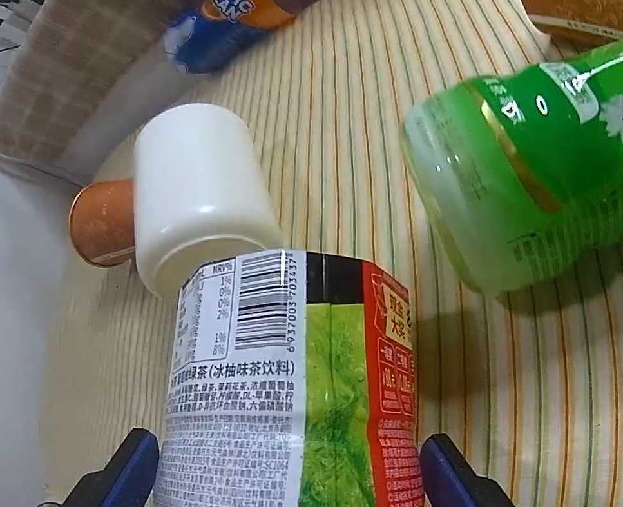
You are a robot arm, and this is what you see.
Input: I need to know which of point (352, 208) and point (331, 11) is farther from the camera. Tell me briefly.
Output: Point (331, 11) is further.
Input: Looking at this photo, what's the depth of point (359, 281)? Tell me briefly.
Output: Depth: 9.4 centimetres.
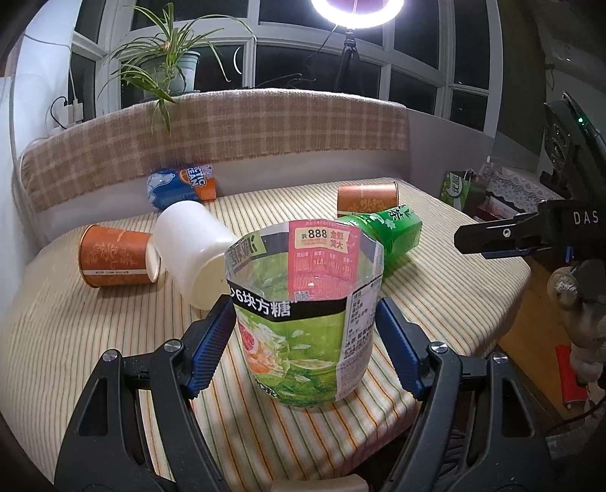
Input: I need to know which of point (347, 48) and point (503, 203) is farther from the camera. Tell me briefly.
Output: Point (503, 203) is further.
Input: Looking at this photo, what's the depth of point (284, 385)? Tell me briefly.
Output: Depth: 10.1 centimetres.
